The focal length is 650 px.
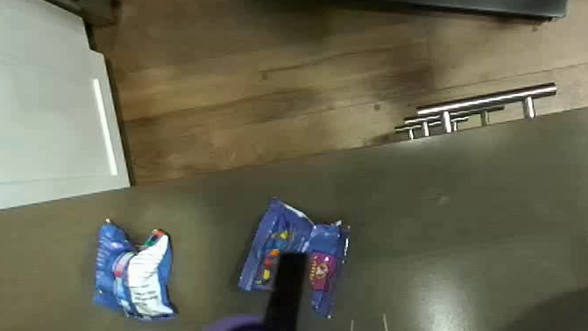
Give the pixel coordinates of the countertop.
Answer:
(507,196)

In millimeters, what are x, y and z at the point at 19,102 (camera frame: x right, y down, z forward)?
(-417, -95, 1065)

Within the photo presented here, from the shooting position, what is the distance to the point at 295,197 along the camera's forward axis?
1.551 feet

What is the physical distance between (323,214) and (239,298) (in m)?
0.09

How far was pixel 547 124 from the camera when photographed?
1.467 feet

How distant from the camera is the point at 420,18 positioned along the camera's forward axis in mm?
1335

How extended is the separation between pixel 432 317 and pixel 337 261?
0.273ft

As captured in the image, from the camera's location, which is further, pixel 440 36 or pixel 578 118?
pixel 440 36

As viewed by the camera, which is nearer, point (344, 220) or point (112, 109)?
point (344, 220)

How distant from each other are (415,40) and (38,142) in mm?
732

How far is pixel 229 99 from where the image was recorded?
1392 mm

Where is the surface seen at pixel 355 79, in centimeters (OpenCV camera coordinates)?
(12.9, -17.7, 135.2)

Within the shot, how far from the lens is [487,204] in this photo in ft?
1.49

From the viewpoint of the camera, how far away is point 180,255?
48.5 centimetres

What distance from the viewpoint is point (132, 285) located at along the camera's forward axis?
0.46m

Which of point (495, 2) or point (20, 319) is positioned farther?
point (495, 2)

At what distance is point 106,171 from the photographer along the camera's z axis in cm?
131.0

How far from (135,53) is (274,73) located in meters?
0.29
